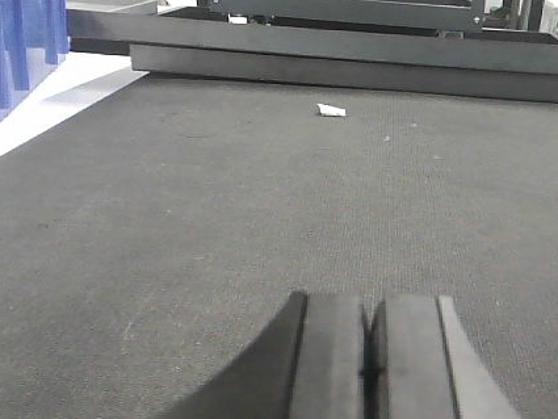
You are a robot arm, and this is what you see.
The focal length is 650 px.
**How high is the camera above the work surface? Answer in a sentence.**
The camera is at 21.2 centimetres.

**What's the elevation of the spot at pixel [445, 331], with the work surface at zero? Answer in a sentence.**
Its height is 15.5 centimetres.

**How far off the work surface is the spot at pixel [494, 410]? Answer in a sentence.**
Its height is 15.5 centimetres.

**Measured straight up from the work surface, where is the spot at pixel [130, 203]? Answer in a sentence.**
Its height is 0.0 centimetres.

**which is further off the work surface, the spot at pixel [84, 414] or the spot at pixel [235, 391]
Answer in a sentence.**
It's the spot at pixel [235, 391].

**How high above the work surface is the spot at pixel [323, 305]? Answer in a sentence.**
It's 15.5 centimetres up.

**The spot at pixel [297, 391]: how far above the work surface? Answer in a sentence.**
It's 15.7 centimetres up.

